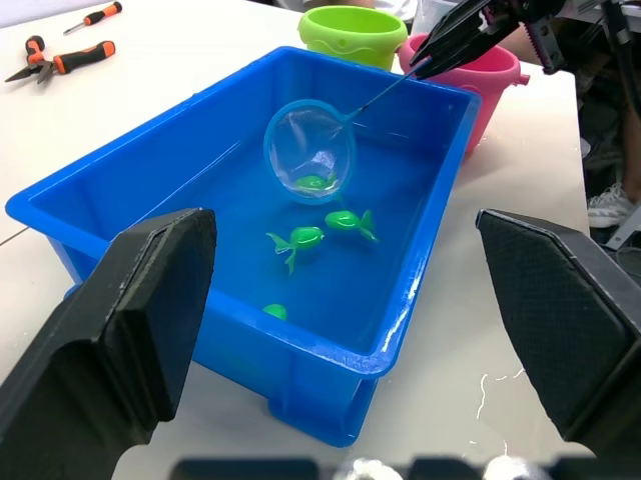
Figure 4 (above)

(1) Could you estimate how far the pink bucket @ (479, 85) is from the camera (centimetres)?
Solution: 29.3
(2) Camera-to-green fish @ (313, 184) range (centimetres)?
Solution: 28.6
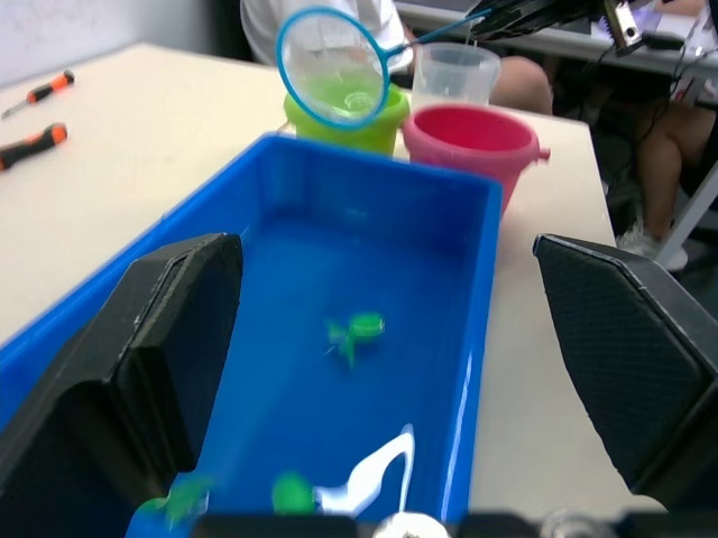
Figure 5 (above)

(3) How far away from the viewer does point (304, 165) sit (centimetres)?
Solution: 33.6
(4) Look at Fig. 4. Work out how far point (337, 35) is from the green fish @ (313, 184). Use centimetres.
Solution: 16.8
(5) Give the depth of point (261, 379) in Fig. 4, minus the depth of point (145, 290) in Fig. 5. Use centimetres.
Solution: 11.7
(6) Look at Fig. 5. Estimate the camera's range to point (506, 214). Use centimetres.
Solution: 42.3
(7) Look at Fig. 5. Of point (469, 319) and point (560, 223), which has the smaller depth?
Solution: point (469, 319)
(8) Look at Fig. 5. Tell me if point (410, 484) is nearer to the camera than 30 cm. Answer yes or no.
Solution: yes
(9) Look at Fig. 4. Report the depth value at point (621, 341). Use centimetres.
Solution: 5.5
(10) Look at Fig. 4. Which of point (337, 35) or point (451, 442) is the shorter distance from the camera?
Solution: point (451, 442)
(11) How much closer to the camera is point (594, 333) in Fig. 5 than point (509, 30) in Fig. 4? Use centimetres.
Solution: 20.6
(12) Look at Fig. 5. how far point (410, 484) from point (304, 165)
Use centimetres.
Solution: 23.3
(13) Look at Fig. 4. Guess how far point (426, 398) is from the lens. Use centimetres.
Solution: 20.3
